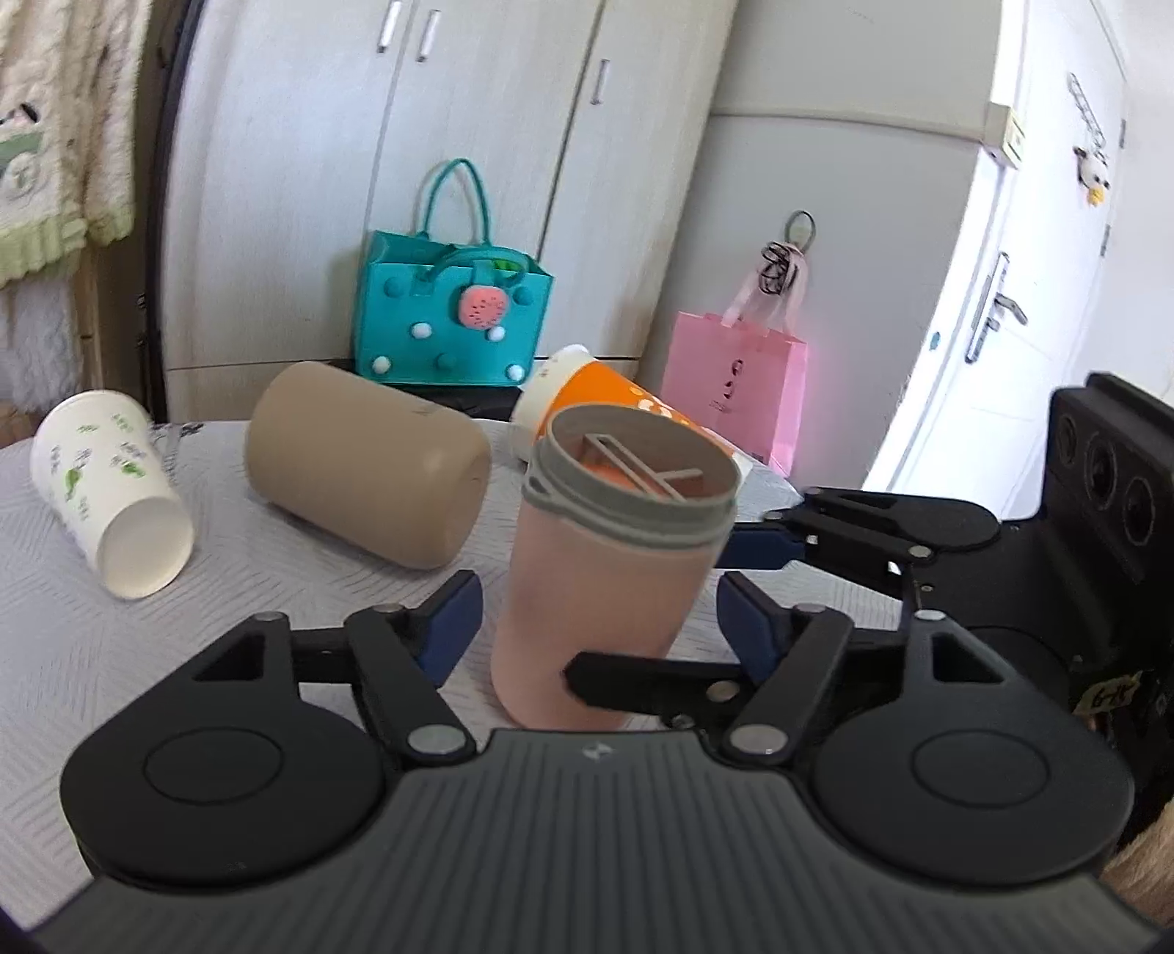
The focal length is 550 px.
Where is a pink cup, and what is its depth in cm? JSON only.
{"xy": [602, 588], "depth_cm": 14.0}
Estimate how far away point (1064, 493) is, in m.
0.133
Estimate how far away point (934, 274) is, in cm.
71.0
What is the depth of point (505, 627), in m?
0.172
